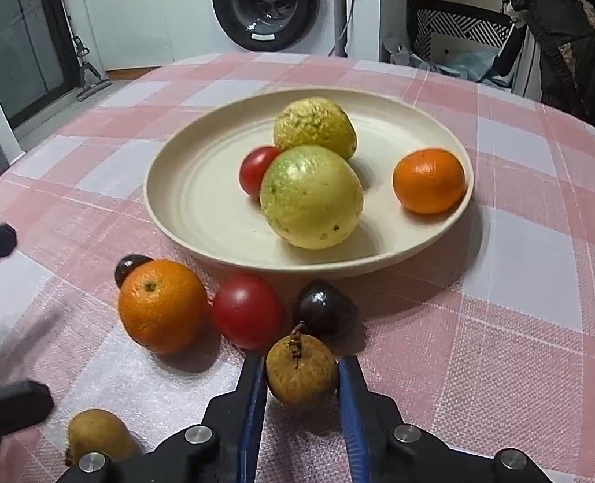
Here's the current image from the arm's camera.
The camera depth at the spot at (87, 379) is 13.7 cm.
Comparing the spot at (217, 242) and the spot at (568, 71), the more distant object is the spot at (568, 71).
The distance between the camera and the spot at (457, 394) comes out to 12.0 cm.
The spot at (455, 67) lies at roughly 138.0 cm from the camera.
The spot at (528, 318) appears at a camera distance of 14.0 cm.
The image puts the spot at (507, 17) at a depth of 120.9 cm.
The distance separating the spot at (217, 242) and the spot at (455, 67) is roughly 163.3 cm.
